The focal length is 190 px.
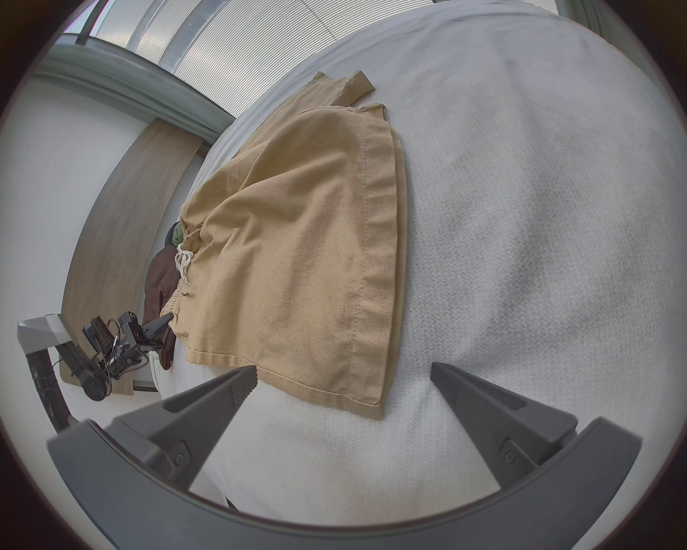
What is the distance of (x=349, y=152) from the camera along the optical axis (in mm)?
116

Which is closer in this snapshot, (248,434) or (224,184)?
(248,434)

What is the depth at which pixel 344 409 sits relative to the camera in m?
0.090

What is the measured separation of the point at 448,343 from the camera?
72mm

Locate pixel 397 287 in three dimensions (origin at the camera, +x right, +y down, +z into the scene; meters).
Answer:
(0.028, 0.006, 0.092)

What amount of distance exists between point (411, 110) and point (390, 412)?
0.662 feet

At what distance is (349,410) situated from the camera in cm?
8.8

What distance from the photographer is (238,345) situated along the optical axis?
0.526ft

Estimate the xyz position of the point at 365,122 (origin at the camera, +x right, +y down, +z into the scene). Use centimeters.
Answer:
(1.6, -10.5, 10.5)

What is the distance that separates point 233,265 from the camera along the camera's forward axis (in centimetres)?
17.1

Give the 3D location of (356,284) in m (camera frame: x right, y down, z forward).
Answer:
(0.008, 0.005, 0.106)

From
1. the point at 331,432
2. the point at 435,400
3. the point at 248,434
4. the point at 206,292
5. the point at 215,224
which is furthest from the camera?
the point at 215,224

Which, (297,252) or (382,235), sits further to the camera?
(297,252)

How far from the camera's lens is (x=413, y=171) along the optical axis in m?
0.100

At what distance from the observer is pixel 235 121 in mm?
773

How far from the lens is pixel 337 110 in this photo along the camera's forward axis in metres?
0.114

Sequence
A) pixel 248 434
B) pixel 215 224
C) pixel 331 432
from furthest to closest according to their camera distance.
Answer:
pixel 215 224 > pixel 248 434 > pixel 331 432

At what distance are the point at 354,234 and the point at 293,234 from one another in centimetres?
5.9

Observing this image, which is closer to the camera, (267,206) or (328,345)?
(328,345)

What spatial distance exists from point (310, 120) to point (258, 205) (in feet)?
0.295

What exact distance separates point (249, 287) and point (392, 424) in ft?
0.523

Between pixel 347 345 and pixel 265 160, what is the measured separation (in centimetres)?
18.4

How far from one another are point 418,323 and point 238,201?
0.199 m
